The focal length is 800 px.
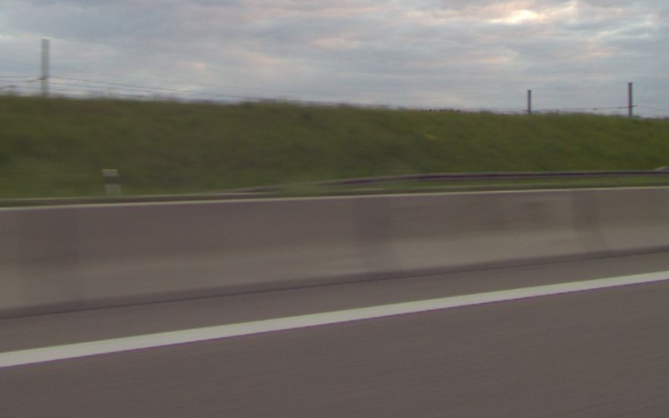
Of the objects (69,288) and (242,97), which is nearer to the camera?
(69,288)

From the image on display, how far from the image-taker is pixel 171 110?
3489 cm

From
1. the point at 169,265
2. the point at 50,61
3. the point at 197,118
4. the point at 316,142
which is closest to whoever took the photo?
the point at 169,265

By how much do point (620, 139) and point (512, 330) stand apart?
4916cm

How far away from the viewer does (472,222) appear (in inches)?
375

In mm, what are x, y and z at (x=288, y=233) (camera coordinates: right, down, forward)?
(-464, 230, 7951)

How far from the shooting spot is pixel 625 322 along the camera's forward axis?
24.3 ft

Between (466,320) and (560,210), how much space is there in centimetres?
388

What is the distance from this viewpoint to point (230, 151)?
1327 inches

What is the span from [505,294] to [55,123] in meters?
25.8

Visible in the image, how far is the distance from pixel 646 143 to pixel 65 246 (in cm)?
5211

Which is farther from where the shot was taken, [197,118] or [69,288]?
[197,118]

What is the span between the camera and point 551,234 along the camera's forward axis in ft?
34.0

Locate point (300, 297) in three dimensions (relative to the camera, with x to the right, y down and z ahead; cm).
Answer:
(-35, 80, 776)

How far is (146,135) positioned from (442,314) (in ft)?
87.7

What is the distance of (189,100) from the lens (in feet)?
120

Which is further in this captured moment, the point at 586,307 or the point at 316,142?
the point at 316,142

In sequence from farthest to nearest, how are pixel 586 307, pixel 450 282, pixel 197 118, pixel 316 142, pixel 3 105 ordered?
pixel 316 142
pixel 197 118
pixel 3 105
pixel 450 282
pixel 586 307

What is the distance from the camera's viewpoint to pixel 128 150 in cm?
3074

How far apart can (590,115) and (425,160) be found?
20142 mm

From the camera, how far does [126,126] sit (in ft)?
105

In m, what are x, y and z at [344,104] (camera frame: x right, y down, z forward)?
(0.44, -5.47, 43.66)

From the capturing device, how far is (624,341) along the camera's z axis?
265 inches
